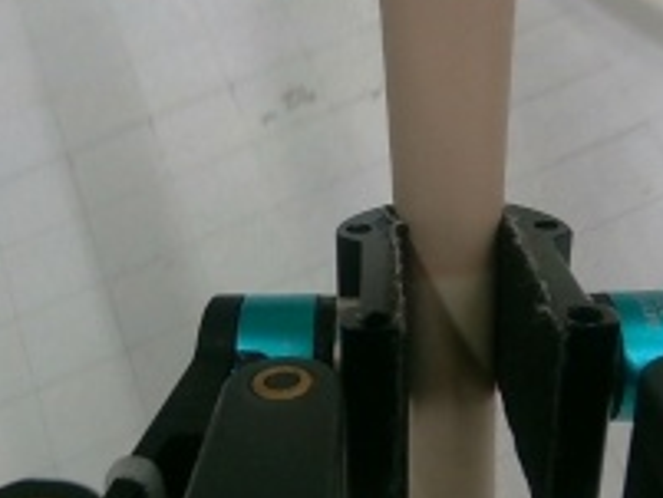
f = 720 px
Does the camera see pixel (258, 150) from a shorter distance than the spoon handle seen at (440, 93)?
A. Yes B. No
B
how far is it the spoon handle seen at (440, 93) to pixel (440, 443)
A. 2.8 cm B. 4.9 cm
B
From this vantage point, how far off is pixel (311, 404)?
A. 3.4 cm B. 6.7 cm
B
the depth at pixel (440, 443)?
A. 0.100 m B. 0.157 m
A
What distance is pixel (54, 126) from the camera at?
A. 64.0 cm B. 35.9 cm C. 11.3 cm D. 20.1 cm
D
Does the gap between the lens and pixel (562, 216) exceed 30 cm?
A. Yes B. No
B
